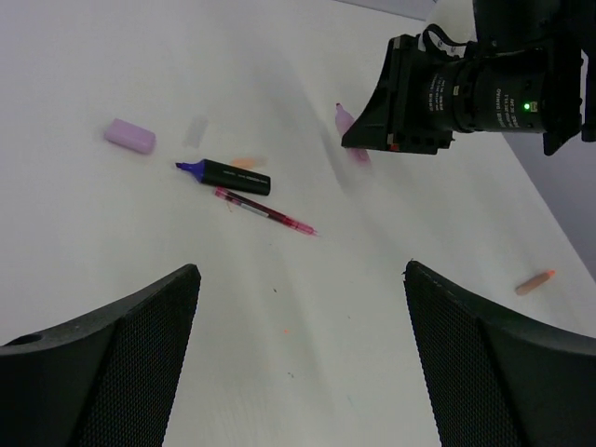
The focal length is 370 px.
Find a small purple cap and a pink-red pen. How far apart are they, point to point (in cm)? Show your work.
Small purple cap: at (125, 134), depth ≈ 34.6 cm
Pink-red pen: at (222, 193), depth ≈ 37.1 cm
Offset in the image plane ≈ 10.3 cm
Depth offset = 37.1 − 34.6 = 2.5 cm
Total distance = √(offset in the image plane² + depth offset²) = √(10.3² + 2.5²) = 10.6 cm
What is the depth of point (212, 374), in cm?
29.7
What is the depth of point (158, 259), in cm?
32.1
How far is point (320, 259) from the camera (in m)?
0.393
